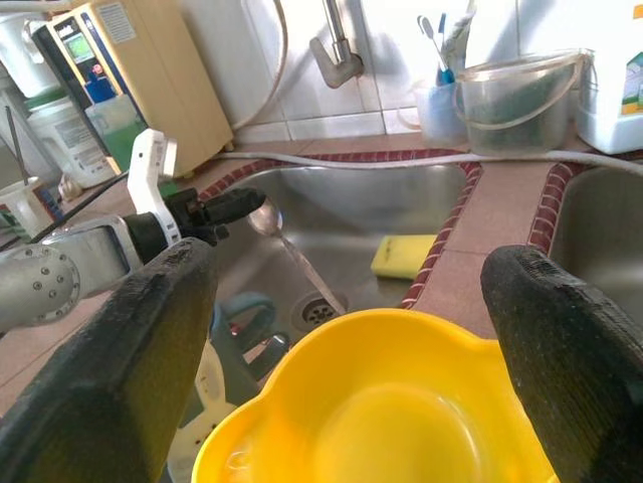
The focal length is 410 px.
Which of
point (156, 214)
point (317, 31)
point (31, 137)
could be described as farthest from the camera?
point (31, 137)

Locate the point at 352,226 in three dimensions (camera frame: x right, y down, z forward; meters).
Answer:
(0.047, -0.016, 0.660)

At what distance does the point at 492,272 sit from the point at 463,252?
0.856 feet

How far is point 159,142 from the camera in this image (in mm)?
346

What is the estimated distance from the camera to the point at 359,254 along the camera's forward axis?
65.3 centimetres

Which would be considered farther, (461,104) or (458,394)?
(461,104)

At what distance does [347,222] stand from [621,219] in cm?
36.4

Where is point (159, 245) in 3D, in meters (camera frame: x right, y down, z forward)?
(-0.140, 0.007, 0.341)

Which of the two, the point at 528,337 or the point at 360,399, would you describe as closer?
the point at 528,337

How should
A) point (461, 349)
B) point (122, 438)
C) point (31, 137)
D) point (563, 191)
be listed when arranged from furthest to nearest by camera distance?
point (31, 137), point (563, 191), point (461, 349), point (122, 438)

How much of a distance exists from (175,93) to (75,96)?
203 millimetres

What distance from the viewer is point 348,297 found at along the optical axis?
0.59 metres

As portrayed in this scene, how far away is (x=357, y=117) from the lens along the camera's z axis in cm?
64.3

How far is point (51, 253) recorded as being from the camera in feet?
0.91

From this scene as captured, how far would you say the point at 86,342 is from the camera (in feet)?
0.20

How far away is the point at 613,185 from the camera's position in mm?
404

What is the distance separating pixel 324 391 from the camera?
182 millimetres

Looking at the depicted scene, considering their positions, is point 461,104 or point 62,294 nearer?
point 62,294

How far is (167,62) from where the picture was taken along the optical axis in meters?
0.65

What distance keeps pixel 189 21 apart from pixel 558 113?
2.014ft

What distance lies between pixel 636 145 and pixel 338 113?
1.331 feet

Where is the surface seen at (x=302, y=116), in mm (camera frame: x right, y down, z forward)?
(-36, -210, 699)

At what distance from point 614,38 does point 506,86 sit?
0.09 m
